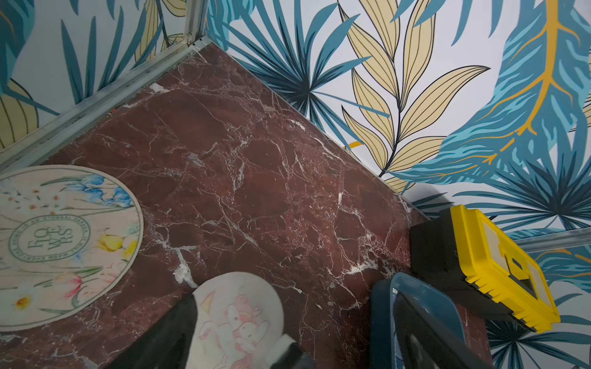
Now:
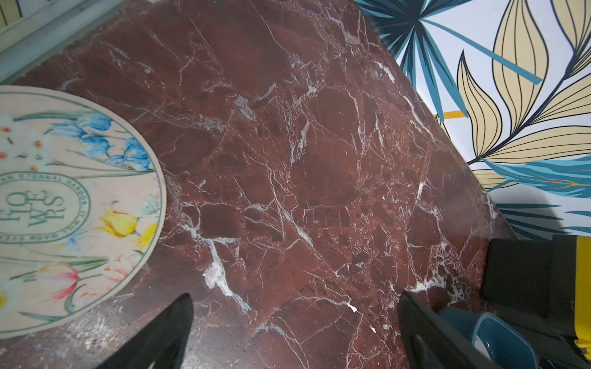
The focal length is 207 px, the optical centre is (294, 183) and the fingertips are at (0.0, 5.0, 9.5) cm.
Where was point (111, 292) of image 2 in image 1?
[105, 290]
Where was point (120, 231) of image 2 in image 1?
[111, 248]
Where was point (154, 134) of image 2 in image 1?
[133, 183]
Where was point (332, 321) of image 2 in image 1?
[282, 301]
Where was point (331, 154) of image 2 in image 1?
[264, 181]
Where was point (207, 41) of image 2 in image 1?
[166, 124]
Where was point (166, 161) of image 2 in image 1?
[142, 199]
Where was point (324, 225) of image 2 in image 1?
[265, 230]
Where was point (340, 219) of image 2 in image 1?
[278, 224]
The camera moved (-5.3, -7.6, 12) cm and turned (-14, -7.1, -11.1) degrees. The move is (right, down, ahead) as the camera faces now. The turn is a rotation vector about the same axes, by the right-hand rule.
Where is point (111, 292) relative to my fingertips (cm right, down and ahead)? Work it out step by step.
Match in image 1: (105, 290)
Lens distortion: small
Without the rotation = (105, 290) rotated by (14, 7.1, 11.1) degrees = (148, 196)
Parallax in y = 196 − 292 = -96 px
Pixels from centre = 196 − 183 = 13 px
Depth = (focal length × move down − pixels from centre × move ahead) ÷ parallax = (207 × (-7.6) − 13 × 12) ÷ (-96) = (-1573.2 − 156) ÷ (-96) = -1729.2 ÷ (-96) = 18.0 cm
Right of the camera ≈ -16.0 cm
Down from the camera ≈ 8.9 cm
From the fingertips = (right, down, depth) − fingertips = (-16.0, 8.9, 18.0) − (0.0, 5.0, 9.5) = (-16.0, 3.9, 8.5) cm
Would closing now pinch that exact spot? no
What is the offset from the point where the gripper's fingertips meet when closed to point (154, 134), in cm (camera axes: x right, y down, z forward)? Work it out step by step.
Match in image 1: (133, 183)
Lens distortion: small, but non-square pixels can throw off triangulation
Depth ≈ 20.7 cm
Right of the camera ≈ -14.0 cm
Down from the camera ≈ -4.6 cm
From the fingertips = (right, down, depth) − fingertips = (-14.0, -4.6, 20.7) − (0.0, 5.0, 9.5) = (-14.0, -9.6, 11.2) cm
Would closing now pinch that exact spot? no
